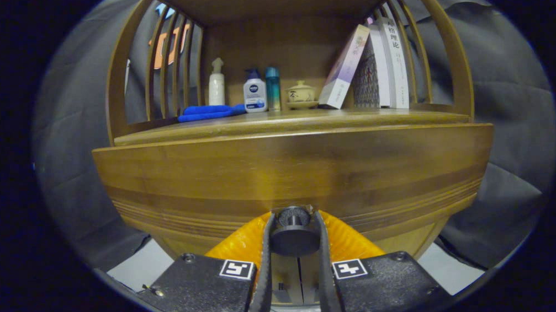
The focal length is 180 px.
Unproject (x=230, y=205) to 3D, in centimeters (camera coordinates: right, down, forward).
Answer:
(-4.3, 5.0, 14.9)

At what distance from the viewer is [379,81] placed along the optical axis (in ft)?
0.967

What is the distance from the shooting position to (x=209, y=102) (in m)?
0.445

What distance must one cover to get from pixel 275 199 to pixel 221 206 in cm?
5.2

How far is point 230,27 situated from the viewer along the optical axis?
1.316 feet

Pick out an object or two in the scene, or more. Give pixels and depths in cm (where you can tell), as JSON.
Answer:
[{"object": "countertop", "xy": [292, 121]}, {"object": "folded blue cloth", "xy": [210, 112], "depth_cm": 36.4}, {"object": "round dark knob", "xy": [294, 230]}, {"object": "white-and-blue bottle", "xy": [254, 91], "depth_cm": 43.9}, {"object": "white pump bottle", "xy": [216, 84], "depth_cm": 43.2}]

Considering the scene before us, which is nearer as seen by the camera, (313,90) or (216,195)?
(216,195)

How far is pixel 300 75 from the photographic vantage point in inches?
17.83

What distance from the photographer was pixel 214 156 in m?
0.134

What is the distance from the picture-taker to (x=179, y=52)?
31.2 centimetres

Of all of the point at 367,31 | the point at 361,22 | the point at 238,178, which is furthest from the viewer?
the point at 361,22

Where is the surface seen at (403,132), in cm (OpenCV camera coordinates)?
(9.8, -2.0, 11.3)

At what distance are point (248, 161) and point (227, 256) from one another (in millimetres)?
79

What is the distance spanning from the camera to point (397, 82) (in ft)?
0.894

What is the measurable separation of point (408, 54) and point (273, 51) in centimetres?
36.5

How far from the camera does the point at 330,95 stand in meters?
0.313

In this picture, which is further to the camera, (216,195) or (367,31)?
(367,31)

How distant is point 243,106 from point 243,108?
0.011m
